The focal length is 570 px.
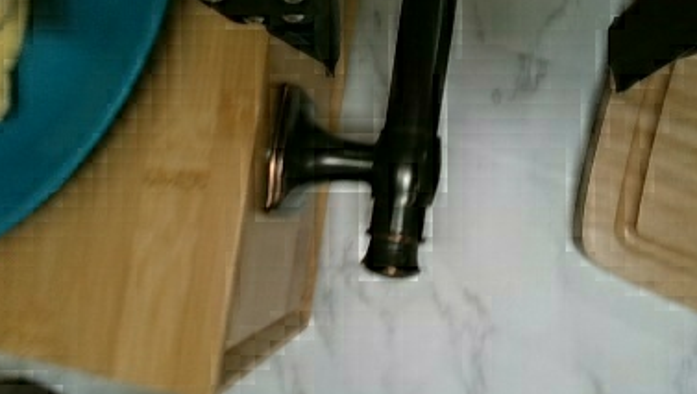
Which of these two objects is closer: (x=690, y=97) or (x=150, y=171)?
(x=150, y=171)

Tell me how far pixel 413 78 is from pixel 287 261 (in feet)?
0.32

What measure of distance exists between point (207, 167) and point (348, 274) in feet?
0.48

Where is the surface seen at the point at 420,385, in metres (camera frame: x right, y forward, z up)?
(0.039, 0.311, -0.102)

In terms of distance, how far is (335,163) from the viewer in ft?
0.73

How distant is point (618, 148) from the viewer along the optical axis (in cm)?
27.4

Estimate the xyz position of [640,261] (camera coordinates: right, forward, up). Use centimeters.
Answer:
(14.1, 27.4, -3.1)

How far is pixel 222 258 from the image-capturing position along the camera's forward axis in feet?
0.62

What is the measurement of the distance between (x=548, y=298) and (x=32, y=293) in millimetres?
236

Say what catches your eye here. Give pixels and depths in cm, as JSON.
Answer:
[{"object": "handle", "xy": [413, 110], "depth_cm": 21.7}]

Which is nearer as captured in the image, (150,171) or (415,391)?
(150,171)

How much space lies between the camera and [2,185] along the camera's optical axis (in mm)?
194

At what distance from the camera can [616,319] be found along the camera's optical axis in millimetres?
291

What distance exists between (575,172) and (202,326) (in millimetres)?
203

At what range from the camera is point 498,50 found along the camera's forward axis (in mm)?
302

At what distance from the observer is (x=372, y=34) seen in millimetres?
316

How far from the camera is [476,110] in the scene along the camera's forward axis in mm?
305

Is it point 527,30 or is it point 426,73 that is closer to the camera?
point 426,73
